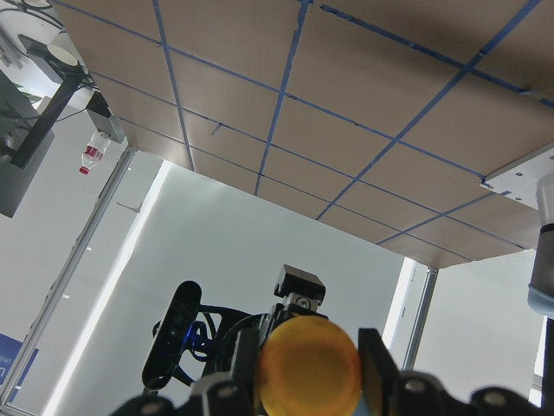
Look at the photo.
From where this photo was taken, how far away is the spot at pixel (x=198, y=78), in inches? Number only.
Answer:
32.6
Quick one: depth of the cap seen at (x=310, y=373), in inches? Number only.
Answer:
5.6
How far from the camera would you say the spot at pixel (x=469, y=223) is, in inches? Number only.
Answer:
40.2
From the camera, how far is the spot at pixel (x=356, y=203), in inches? Number only.
Answer:
46.0
